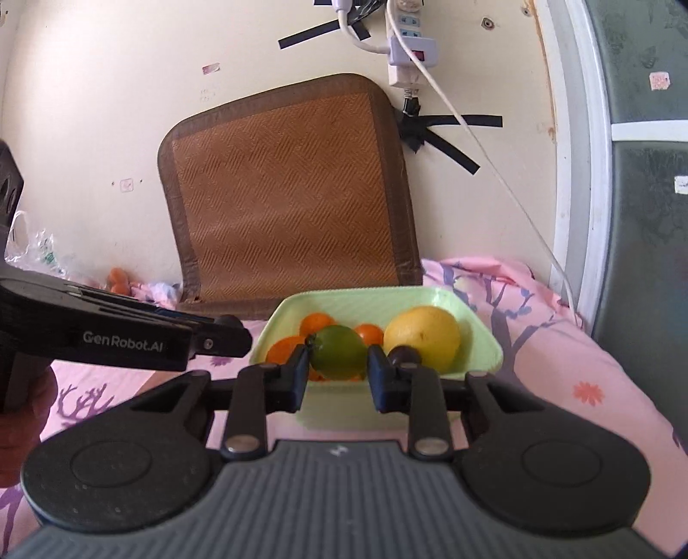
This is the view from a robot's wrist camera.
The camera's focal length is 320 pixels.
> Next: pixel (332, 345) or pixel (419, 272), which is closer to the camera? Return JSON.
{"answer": "pixel (332, 345)"}
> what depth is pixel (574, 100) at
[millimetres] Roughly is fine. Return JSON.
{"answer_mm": 329}
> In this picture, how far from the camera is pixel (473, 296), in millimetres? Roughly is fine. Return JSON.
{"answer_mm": 399}
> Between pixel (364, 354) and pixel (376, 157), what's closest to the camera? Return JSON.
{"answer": "pixel (364, 354)"}
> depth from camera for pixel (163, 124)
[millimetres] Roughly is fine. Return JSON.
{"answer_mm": 448}
